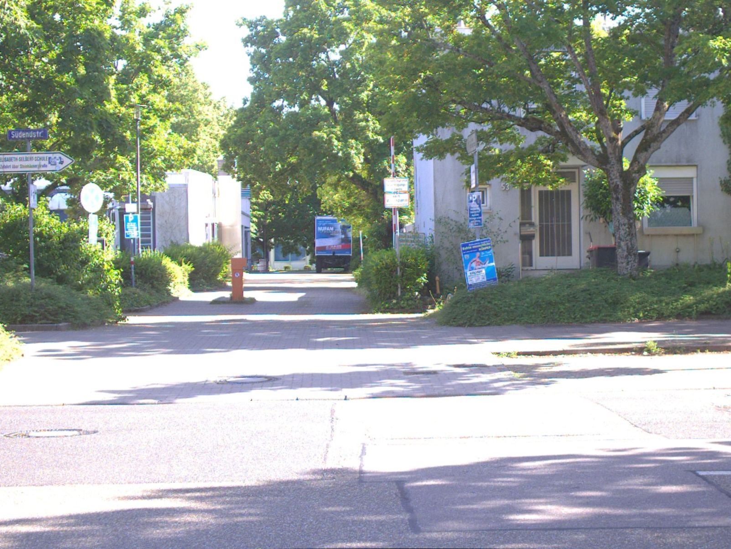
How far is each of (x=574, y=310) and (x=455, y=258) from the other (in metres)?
11.0

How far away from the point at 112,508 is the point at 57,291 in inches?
725

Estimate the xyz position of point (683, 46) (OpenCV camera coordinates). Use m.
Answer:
(5.73, -4.08, 28.14)

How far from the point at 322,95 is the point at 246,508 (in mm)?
49693

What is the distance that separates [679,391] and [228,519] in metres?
9.10

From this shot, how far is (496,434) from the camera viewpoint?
1256 centimetres

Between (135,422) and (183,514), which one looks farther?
(135,422)

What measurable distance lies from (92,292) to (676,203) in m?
18.6

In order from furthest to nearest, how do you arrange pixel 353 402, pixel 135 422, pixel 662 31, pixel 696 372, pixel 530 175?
pixel 530 175
pixel 662 31
pixel 696 372
pixel 353 402
pixel 135 422

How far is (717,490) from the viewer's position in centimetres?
952

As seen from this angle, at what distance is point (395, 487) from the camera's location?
9766 millimetres

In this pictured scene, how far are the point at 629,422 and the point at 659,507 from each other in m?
4.65

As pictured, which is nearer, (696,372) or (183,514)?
(183,514)

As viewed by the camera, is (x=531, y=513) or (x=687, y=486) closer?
(x=531, y=513)

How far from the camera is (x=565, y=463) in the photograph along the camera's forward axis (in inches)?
423

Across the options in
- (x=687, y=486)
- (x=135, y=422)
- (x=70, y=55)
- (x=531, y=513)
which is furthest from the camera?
(x=70, y=55)

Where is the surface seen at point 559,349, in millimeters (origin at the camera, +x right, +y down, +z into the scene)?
(2658, 1025, 21406)

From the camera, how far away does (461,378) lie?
18236 millimetres

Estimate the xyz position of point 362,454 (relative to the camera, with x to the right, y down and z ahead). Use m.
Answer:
(-0.03, 1.30, 11.42)

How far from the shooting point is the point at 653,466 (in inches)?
417

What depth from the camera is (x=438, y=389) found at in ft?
56.5

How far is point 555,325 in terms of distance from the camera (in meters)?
25.4

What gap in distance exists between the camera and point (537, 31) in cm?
2652
